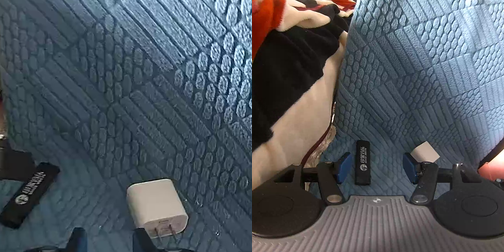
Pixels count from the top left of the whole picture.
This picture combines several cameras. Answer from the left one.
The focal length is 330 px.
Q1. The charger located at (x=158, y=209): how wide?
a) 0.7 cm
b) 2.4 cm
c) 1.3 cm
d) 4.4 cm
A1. d

